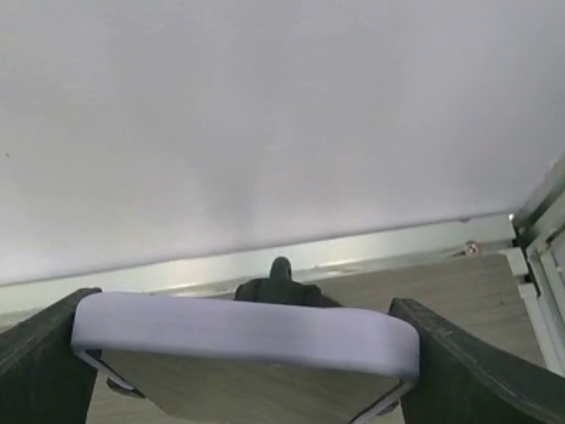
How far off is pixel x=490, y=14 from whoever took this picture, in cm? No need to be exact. 25 cm
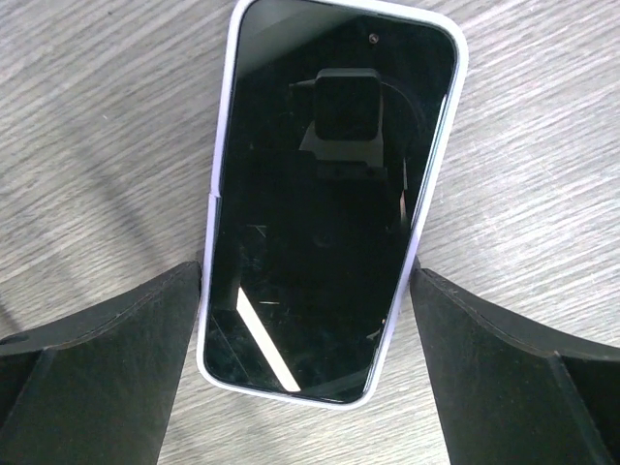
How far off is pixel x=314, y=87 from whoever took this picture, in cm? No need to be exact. 12 cm
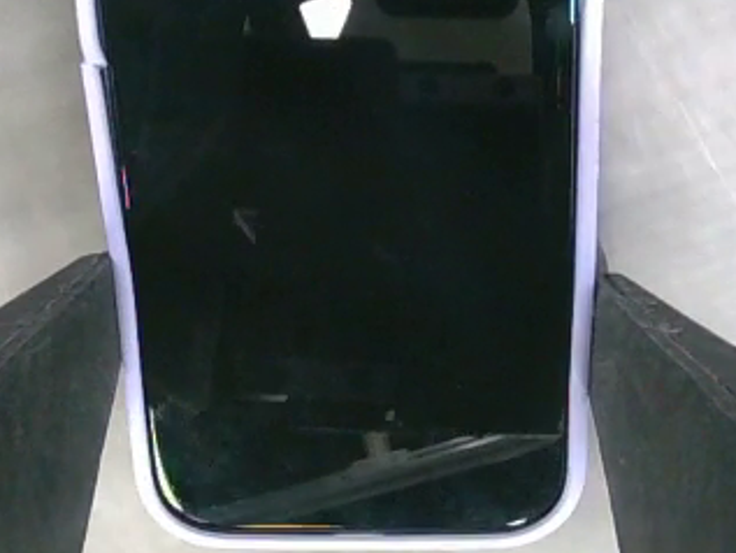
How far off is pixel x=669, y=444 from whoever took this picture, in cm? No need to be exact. 11 cm
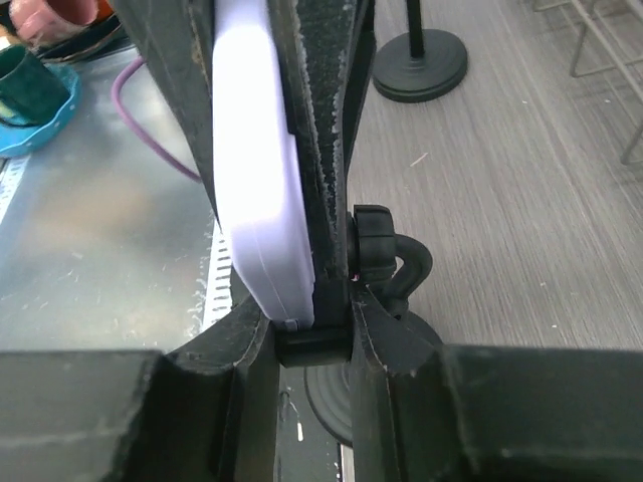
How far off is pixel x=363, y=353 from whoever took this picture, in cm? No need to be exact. 8 cm
